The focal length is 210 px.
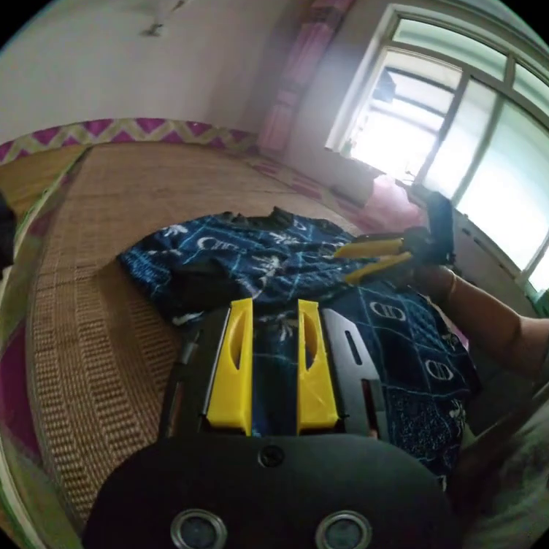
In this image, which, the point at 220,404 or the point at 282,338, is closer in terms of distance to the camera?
the point at 220,404

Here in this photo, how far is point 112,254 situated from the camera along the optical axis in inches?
13.03

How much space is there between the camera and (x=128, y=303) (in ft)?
0.871

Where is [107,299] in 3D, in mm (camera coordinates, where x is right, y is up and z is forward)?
(-256, -31, 255)

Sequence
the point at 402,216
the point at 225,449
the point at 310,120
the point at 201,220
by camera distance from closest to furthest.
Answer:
1. the point at 225,449
2. the point at 201,220
3. the point at 402,216
4. the point at 310,120

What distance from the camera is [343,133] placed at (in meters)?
1.689

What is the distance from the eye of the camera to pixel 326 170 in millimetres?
1795

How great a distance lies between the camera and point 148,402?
0.571 ft

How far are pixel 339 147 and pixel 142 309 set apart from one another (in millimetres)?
2097

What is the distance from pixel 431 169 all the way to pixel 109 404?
210.4 cm

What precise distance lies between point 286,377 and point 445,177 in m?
1.918

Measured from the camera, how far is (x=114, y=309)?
24.8 cm

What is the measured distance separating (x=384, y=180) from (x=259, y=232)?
3.426 feet

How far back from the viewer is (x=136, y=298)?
27.8 cm

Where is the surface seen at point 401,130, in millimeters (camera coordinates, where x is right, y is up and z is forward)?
(1098, 1320, 1391)

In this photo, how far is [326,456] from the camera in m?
0.040

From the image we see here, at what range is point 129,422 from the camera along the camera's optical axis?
148mm

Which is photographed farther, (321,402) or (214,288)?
(214,288)

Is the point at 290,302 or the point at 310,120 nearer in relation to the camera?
the point at 290,302

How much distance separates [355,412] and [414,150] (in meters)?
2.092

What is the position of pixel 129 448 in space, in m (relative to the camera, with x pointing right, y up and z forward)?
(-0.148, -0.166, 0.126)

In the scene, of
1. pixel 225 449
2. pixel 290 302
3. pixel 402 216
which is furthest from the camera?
pixel 402 216

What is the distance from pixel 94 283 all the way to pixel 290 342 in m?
0.329
